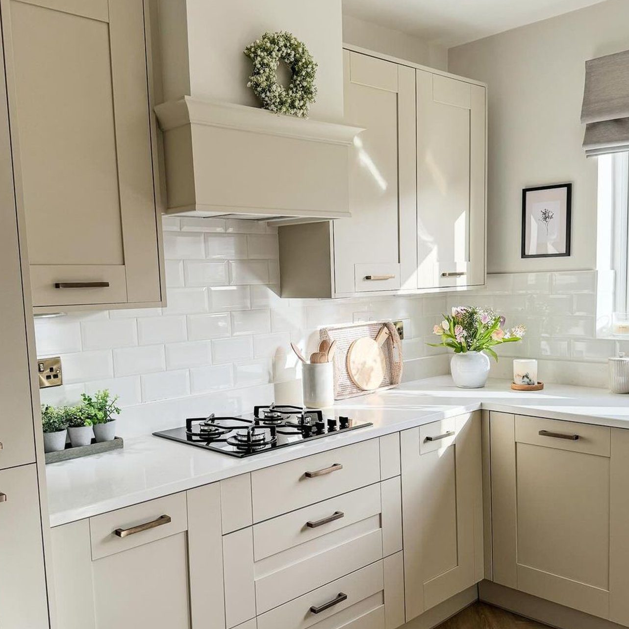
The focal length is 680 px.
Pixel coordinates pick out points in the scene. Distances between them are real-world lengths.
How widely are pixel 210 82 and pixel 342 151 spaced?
1.86ft

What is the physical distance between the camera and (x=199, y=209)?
203 centimetres

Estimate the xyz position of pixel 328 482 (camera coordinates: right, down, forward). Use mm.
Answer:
(45, 556, 2245)

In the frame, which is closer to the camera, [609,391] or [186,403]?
[186,403]

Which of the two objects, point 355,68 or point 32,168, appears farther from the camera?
point 355,68

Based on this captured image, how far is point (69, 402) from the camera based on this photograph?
2217 mm

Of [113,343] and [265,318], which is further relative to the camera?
[265,318]

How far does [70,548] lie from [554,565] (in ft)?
6.21

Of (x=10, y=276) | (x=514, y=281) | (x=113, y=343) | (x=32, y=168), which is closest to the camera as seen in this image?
(x=10, y=276)

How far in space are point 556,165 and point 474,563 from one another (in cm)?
183

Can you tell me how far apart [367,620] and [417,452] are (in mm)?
624

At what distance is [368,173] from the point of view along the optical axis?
2737 mm

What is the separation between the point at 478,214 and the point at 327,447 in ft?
5.16

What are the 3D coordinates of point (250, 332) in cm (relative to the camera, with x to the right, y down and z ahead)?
(-25, 7, 273)

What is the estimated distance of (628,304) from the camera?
3149mm

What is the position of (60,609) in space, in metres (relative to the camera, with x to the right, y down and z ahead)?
(-0.61, 0.71, 1.64)

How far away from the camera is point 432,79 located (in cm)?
299

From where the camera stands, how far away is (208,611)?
1.93 metres

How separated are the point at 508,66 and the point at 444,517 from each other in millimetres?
2141

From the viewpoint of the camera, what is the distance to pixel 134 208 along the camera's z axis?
2046 mm

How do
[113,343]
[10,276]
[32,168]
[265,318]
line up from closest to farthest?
[10,276] < [32,168] < [113,343] < [265,318]

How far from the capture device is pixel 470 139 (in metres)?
3.20

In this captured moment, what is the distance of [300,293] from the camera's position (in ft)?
8.96
